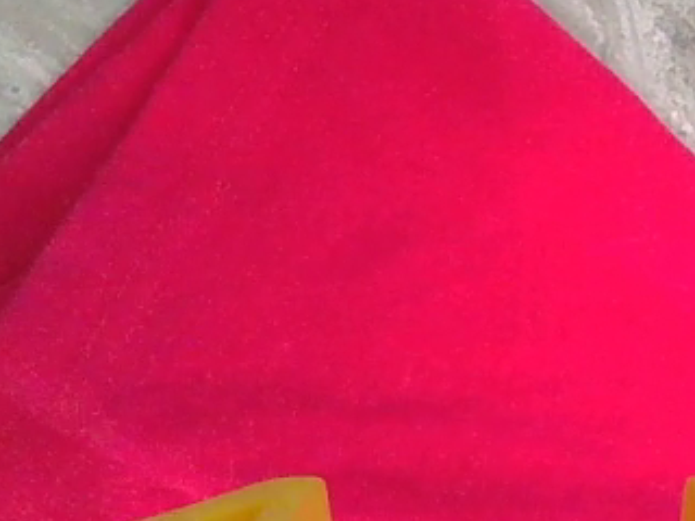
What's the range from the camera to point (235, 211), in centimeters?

17.7

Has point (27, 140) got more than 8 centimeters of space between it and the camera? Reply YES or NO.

YES

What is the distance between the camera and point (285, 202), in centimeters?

17.9

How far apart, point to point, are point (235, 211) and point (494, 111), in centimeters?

6.1

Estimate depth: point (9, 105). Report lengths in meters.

0.173

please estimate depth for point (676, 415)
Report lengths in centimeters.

20.4

